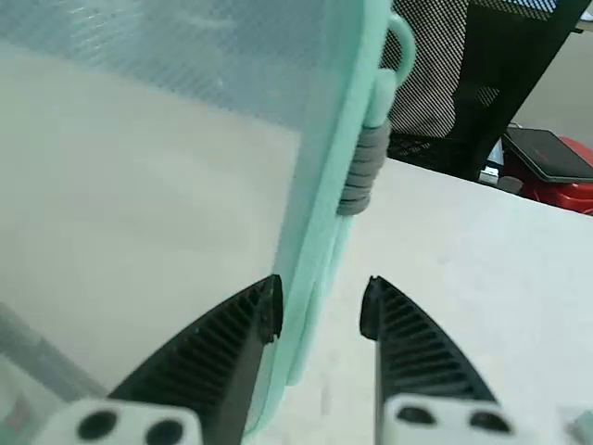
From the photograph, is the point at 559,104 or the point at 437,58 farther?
the point at 559,104

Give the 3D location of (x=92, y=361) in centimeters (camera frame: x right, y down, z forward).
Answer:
(-11.8, 7.6, 23.2)

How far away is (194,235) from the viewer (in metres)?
0.320

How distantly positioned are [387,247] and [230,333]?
0.838 feet

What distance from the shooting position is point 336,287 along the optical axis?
0.303 metres

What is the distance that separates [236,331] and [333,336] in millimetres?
174

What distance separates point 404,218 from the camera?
38.0 cm

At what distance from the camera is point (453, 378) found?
88 millimetres

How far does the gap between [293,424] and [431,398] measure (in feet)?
0.533

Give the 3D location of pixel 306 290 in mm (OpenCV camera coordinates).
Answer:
(0, 25, 152)

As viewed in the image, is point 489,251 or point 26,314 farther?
point 489,251

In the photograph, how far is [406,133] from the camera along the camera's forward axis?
658 millimetres

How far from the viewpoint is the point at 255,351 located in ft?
0.368

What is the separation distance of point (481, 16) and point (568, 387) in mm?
464

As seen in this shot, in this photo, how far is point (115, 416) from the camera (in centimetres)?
7.8

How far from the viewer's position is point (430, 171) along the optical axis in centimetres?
44.8

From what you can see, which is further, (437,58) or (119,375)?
(437,58)

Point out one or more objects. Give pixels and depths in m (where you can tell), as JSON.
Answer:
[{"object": "pouch", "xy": [139, 185]}, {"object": "grey zip slider", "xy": [357, 176], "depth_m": 0.129}]
